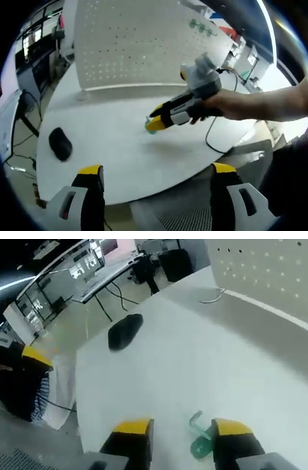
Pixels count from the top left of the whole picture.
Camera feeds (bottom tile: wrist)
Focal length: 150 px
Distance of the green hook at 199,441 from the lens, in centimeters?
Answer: 13.4 centimeters, roughly.
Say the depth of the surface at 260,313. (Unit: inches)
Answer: That's 8.1 inches.
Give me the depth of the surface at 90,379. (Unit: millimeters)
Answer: The depth is 297 millimeters.
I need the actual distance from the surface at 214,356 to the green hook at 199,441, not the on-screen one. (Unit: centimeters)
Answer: Just about 11.4 centimeters.
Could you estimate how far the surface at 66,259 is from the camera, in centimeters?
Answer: I'd estimate 438.8 centimeters.
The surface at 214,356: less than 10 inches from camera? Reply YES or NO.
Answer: YES
